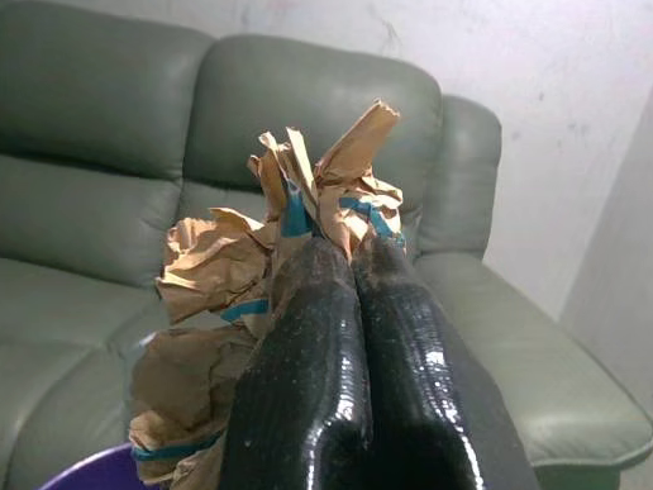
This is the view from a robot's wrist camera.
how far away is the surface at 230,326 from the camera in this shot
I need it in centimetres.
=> 12.5
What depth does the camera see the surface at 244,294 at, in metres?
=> 0.123
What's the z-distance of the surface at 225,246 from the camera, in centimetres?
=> 12.3
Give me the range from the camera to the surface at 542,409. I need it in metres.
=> 0.690
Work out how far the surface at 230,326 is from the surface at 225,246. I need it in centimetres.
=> 2.0
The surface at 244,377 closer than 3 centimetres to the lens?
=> nope
